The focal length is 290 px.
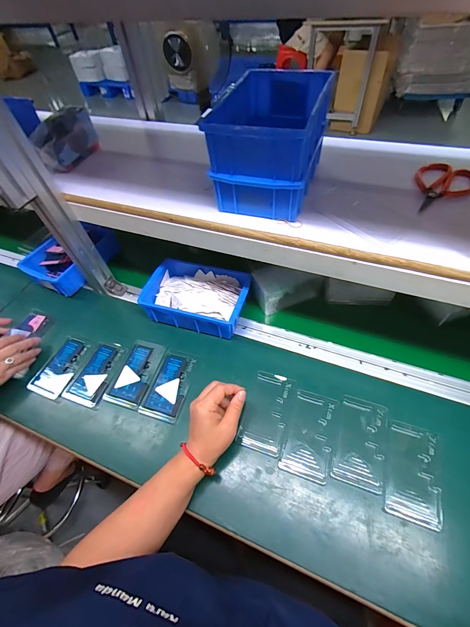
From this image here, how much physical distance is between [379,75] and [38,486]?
3.086m

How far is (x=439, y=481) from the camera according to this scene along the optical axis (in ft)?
1.320

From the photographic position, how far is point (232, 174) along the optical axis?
1.234ft

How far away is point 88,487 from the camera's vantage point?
1009 mm

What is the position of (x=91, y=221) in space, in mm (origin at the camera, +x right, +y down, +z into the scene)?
(-273, -174, 549)

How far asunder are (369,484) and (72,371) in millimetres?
536

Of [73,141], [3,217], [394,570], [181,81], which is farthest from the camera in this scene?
[181,81]

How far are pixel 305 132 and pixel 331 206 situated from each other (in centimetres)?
12.9

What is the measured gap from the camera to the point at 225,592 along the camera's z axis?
0.843ft

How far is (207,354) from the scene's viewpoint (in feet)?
1.781

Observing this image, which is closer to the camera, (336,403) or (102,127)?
(336,403)

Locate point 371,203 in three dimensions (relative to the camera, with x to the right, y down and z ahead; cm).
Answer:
(19.9, -16.1, 42.1)

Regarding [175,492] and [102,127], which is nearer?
[175,492]

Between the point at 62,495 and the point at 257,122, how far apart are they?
46.59 inches

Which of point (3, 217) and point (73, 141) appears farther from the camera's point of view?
point (3, 217)

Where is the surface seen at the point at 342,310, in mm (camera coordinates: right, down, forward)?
(347, -10, 935)

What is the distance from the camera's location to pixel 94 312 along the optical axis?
0.653m

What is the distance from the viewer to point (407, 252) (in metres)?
0.362

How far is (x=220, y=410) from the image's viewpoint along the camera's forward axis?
17.83 inches

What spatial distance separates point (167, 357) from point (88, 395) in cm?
15.2

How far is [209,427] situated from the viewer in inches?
15.85

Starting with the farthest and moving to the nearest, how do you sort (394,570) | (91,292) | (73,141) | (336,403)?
1. (91,292)
2. (73,141)
3. (336,403)
4. (394,570)

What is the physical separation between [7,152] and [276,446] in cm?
57.6
